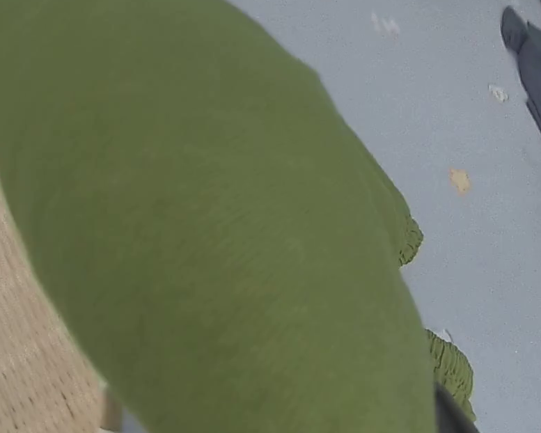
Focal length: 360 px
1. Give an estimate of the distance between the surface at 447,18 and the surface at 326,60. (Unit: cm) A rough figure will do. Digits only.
30
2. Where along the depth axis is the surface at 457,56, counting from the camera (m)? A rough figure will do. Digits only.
0.48
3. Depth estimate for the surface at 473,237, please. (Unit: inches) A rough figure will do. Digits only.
14
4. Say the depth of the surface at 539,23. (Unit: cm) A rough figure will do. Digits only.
67
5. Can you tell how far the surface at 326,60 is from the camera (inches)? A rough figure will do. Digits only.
15
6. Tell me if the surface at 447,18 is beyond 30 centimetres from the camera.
yes
